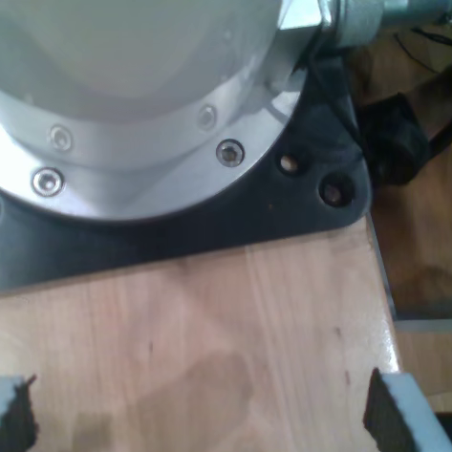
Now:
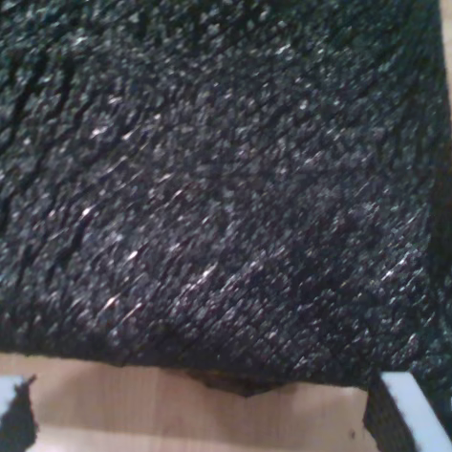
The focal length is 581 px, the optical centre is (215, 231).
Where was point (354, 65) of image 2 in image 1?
out of view
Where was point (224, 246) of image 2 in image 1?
out of view
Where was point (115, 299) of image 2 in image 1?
out of view
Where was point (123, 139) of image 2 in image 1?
out of view
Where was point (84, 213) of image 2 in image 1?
out of view
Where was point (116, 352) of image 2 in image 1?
out of view
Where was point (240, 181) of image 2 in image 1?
out of view
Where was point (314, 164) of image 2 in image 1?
out of view
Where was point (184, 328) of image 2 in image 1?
out of view
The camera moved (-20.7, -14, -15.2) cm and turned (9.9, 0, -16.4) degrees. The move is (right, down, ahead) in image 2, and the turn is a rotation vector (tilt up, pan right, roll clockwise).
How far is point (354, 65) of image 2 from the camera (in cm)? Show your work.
Same point in image 1: out of view, so can't triangulate
Estimated depth ≈ 30.4 cm
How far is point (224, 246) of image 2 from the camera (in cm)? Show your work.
Same point in image 1: out of view, so can't triangulate
Estimated depth ≈ 25.2 cm
